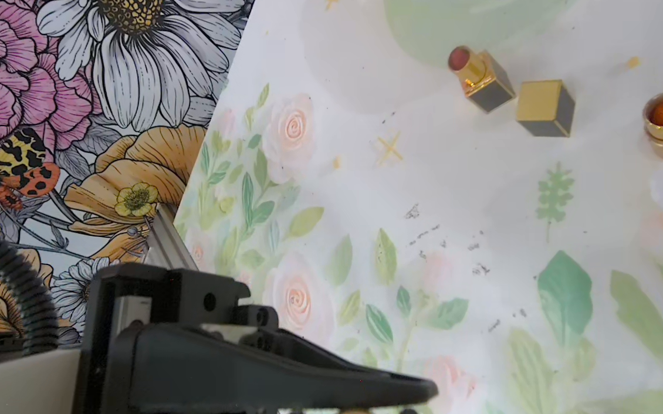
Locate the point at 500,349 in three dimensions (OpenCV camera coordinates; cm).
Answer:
(11.6, 9.1, 26.5)

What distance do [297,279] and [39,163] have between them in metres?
0.388

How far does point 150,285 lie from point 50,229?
562 millimetres

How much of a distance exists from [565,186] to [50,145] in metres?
0.595

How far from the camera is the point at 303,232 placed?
41.6 cm

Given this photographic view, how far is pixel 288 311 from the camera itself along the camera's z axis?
42.0cm

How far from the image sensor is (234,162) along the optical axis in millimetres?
520

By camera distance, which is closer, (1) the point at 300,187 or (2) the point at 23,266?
(2) the point at 23,266

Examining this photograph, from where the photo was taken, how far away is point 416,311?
0.313 m

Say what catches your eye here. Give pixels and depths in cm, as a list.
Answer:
- square black-and-gold lipstick (483, 79): 25.1 cm

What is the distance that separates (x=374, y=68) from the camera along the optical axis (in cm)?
37.1

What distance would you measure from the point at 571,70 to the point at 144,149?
565mm

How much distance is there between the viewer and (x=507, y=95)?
270 millimetres

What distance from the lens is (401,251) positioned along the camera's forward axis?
32.9cm

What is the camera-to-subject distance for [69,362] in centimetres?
12.1

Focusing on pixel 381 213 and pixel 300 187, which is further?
pixel 300 187

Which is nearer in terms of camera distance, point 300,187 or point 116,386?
point 116,386

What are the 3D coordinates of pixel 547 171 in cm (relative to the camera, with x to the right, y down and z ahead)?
(14.4, -2.2, 25.5)
